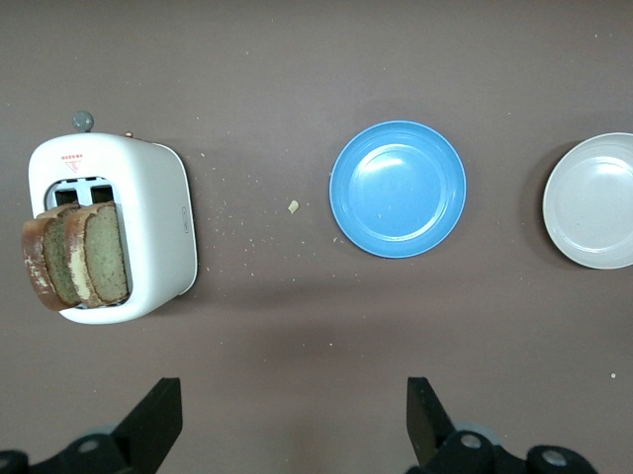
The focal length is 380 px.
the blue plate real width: 19.6 cm
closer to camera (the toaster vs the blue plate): The toaster
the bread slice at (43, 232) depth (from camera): 37.3 cm
